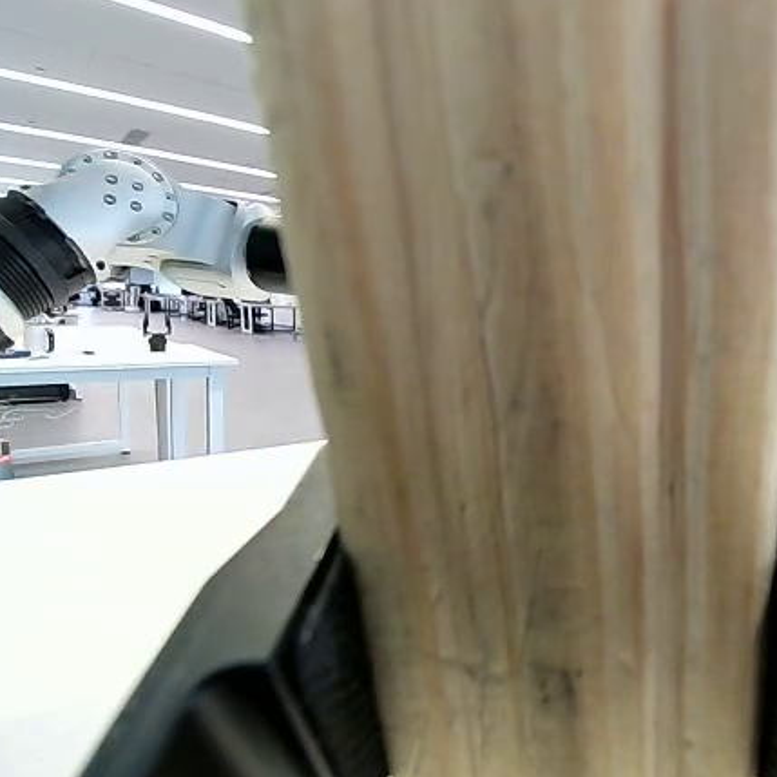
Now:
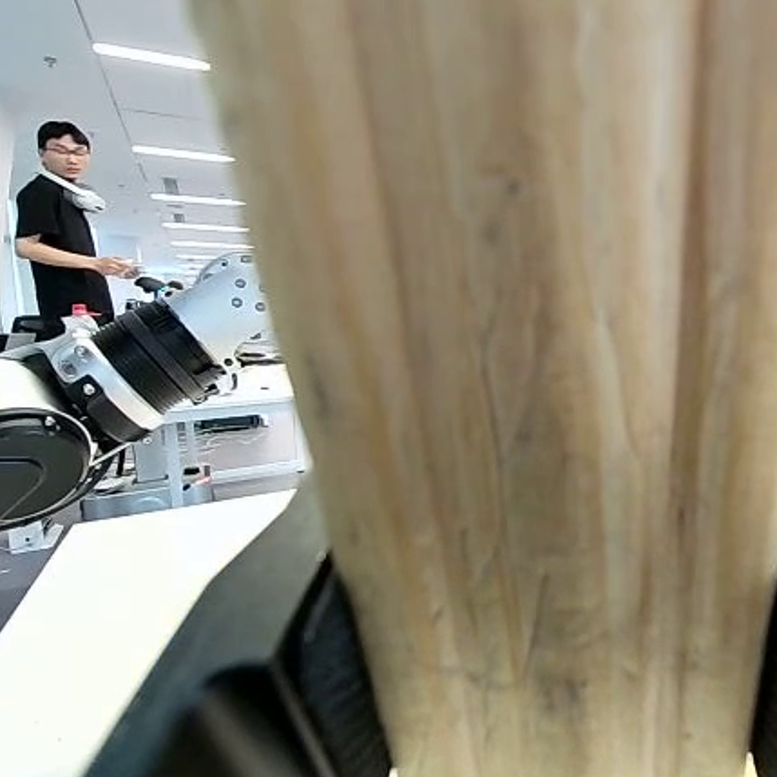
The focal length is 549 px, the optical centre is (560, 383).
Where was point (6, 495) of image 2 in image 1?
out of view
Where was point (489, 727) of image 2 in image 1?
moved
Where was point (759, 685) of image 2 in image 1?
on the gripper
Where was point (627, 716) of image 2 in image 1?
moved
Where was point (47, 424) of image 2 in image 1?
out of view
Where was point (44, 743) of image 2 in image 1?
out of view
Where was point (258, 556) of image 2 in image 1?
on the gripper
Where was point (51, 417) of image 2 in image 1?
out of view
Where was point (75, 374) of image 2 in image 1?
out of view
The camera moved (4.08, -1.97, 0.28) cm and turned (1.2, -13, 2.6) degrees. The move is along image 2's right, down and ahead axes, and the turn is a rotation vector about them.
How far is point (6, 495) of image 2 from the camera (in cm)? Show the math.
In image 1: out of view, so can't triangulate
Depth by eye ≈ 26.0 cm
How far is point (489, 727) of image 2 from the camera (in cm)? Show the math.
In image 1: it moved, so can't triangulate
Depth by eye ≈ 6.2 cm
